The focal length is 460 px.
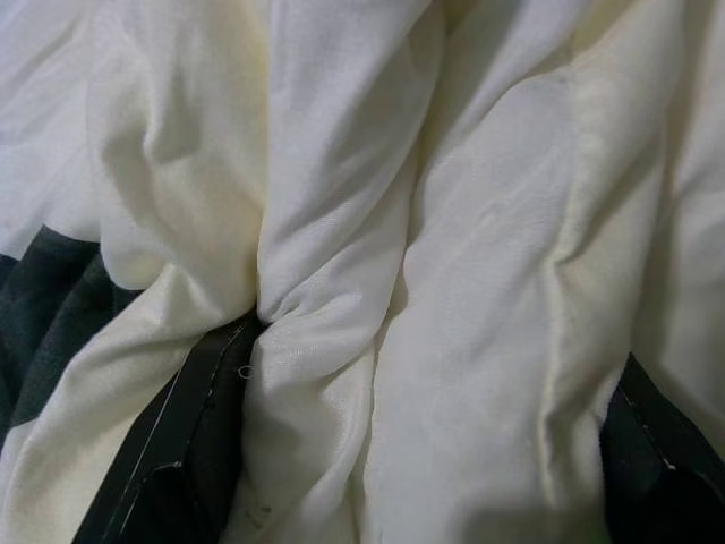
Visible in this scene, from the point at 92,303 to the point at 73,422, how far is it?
0.04 metres

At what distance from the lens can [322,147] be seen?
0.07 meters

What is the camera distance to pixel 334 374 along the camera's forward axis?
0.301 feet

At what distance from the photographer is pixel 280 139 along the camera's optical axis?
0.07 meters

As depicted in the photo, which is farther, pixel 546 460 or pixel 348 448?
pixel 348 448

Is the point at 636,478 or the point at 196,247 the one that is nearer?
the point at 636,478

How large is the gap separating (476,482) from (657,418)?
0.091ft

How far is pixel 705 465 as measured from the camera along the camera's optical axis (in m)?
0.06

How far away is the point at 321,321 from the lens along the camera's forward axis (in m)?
0.09

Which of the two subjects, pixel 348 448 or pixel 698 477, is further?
pixel 348 448

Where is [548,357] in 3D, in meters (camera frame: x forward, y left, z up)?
(0.066, -0.027, -0.013)

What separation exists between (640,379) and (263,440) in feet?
0.22

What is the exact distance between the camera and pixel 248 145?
8.7 centimetres

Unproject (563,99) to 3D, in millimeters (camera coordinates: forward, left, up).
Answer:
(68, -30, 25)

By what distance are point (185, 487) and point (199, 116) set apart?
2.46 inches

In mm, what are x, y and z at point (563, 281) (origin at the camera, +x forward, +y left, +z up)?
(66, -29, -2)

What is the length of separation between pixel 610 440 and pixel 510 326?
0.078 ft

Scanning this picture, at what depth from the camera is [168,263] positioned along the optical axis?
90mm

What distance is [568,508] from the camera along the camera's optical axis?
68 mm

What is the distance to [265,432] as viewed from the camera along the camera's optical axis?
0.09 m
